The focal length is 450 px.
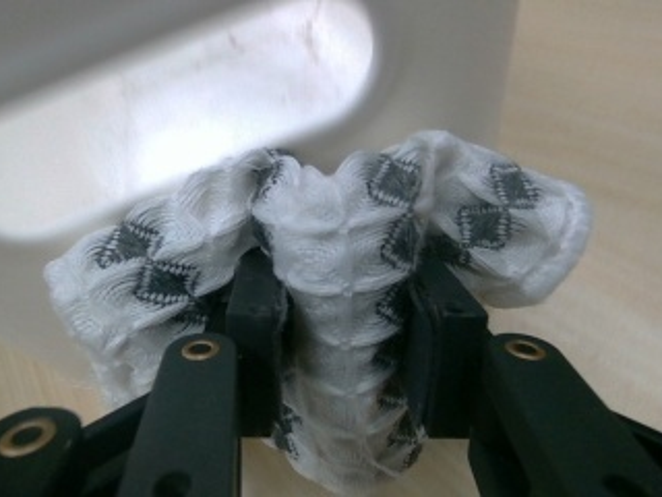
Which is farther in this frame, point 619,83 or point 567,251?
point 619,83

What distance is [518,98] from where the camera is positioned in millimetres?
214

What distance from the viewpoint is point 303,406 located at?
9.0 centimetres

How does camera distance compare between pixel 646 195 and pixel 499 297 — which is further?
pixel 646 195

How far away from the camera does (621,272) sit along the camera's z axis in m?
0.15

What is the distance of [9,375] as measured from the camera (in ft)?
0.57

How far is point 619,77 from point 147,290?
0.727ft

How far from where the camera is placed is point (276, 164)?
0.09m

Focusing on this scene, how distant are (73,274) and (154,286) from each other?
0.65 inches

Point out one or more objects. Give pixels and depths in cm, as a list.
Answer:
- cloth (334, 218): 7.8 cm

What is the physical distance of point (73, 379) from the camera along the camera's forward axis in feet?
0.55

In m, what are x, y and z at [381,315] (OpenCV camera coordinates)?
(0.009, 0.012, 0.083)

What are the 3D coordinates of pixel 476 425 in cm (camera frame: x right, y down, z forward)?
(2.3, 2.9, 7.5)

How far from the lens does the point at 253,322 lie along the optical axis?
7.2 cm

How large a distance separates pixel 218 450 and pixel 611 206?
0.17 m

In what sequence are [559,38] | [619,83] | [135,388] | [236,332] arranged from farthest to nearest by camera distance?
[559,38]
[619,83]
[135,388]
[236,332]

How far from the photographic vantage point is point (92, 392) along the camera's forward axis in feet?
0.53
